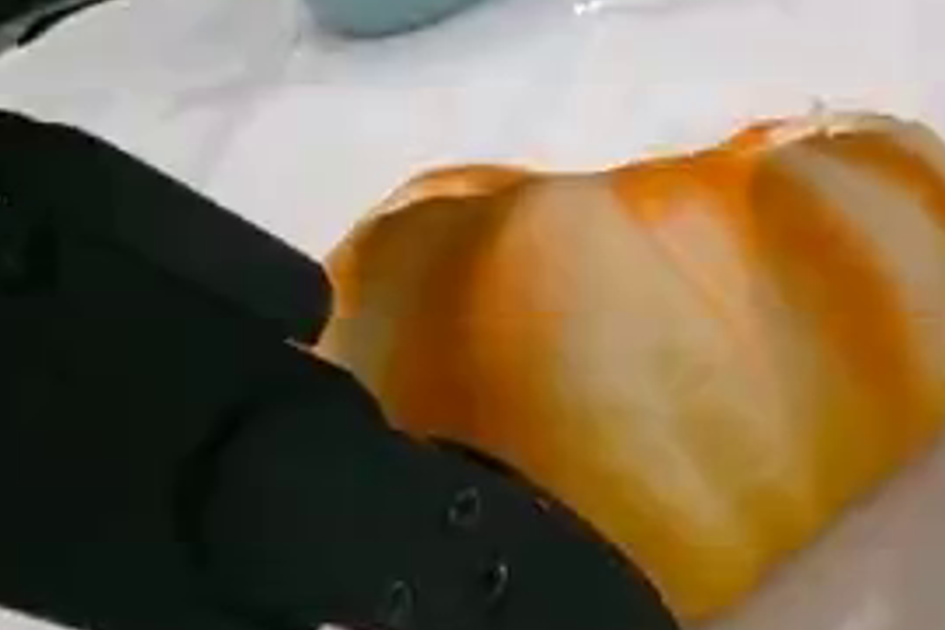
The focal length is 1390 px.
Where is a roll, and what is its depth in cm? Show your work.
Position in the image: (684, 351)
Edge pixels: (637, 163), (702, 620)
Size in the image = sqrt((702 - 637)**2 + (620 - 163)**2) = 462 px
Real size ~ 5.8 cm
Depth = focal length * real size / size in the image = 1390 * 5.8 / 462 = 17.5 cm
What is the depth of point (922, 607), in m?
0.17
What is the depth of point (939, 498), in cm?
18.5
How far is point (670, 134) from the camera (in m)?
0.28
